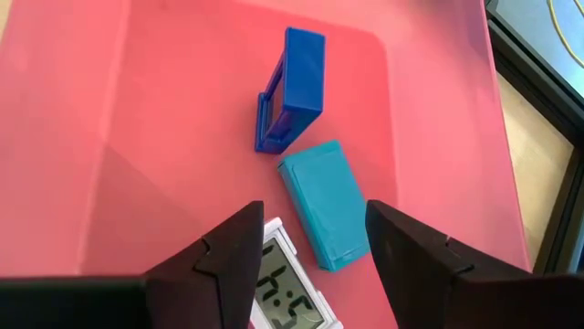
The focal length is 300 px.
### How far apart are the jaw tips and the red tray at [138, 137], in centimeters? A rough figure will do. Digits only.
10

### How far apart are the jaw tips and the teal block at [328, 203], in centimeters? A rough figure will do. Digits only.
4

